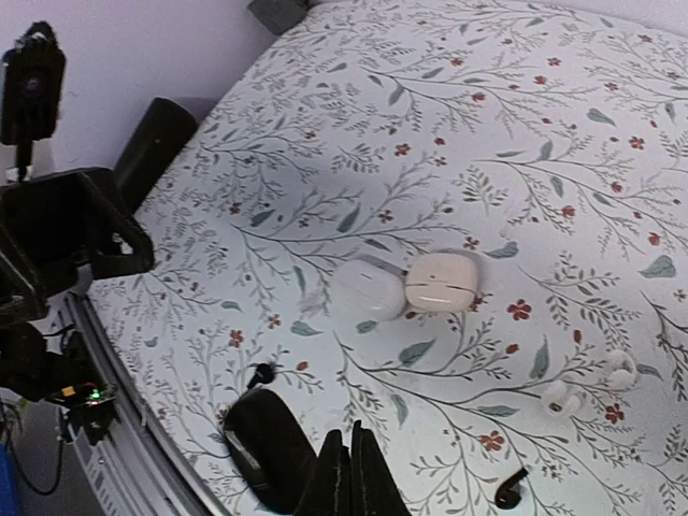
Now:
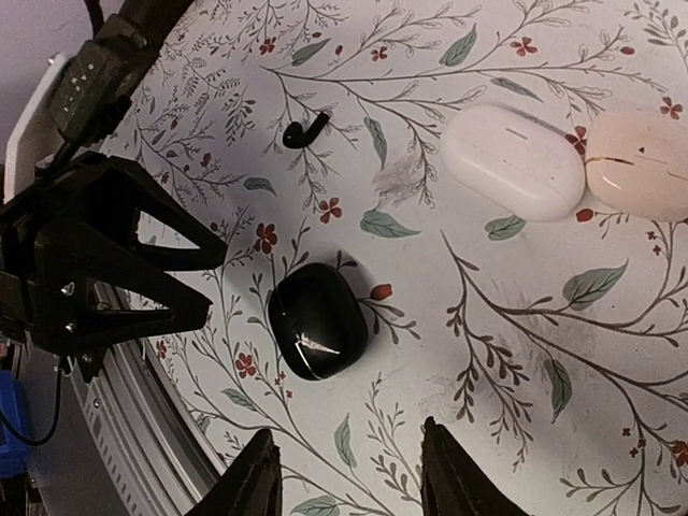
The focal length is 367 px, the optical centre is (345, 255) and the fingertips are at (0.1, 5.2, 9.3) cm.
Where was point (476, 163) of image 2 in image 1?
[346, 293]
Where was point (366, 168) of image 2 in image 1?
[293, 296]
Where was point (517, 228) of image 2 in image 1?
[373, 326]
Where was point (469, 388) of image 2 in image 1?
[351, 414]
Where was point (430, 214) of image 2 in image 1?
[327, 322]
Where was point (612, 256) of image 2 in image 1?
[426, 335]
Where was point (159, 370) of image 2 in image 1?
[159, 429]
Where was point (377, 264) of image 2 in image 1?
[300, 351]
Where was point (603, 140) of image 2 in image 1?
[413, 273]
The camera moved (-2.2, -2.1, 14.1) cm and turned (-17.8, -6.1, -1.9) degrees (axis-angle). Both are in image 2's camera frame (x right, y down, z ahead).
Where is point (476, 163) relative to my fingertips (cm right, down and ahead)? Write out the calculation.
Match in image 1: (346, 293)
Lens distortion: too large to triangulate
Estimated depth: about 13.9 cm
Right of the camera: about 5.3 cm
Down from the camera: about -3.7 cm
Offset = (right, down, depth) - fingertips = (5.3, -3.7, 13.9) - (0.1, 5.2, 9.3) = (5.2, -8.9, 4.6) cm
Would closing now pinch that exact spot? no
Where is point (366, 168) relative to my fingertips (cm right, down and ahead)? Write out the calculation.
Match in image 1: (293, 296)
Lens distortion: small
Corrected for the turn = (293, 296) rotated by (17.8, 6.1, 1.9) degrees = (333, 180)
Shift in x = 333 - 366 = -33 px
Pixels from centre = 333 - 345 = -12 px
Depth = (focal length * move right - pixels from centre * move ahead) / shift = (367 * (-2.2) - (-12) * 14.1) / (-33) = (-807.4 - (-169.2)) / (-33) = -638.2 / (-33) = 19.3 cm
Right of the camera = (x - centre x) * depth / focal length = (366 - 345) * 19.3 / 367 = 1.1 cm
Down from the camera = (y - centre y) * depth / focal length = (168 - 255) * 19.3 / 367 = -4.6 cm
Offset = (right, down, depth) - fingertips = (1.1, -4.6, 19.3) - (0.1, 5.2, 9.3) = (1.0, -9.8, 10.0) cm
Would closing now pinch that exact spot? no
